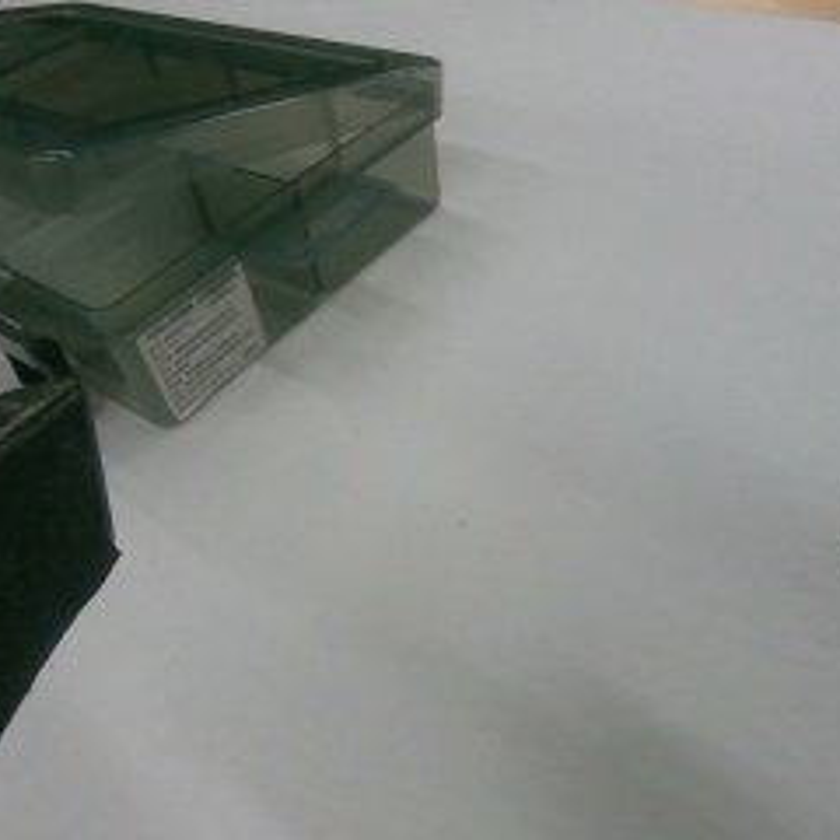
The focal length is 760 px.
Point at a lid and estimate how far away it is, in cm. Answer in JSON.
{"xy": [1, 78], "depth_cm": 29.8}
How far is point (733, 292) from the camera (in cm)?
21.5
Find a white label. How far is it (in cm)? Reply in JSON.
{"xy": [201, 341], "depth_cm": 19.6}
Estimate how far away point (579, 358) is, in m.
0.204
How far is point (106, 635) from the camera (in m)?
0.161
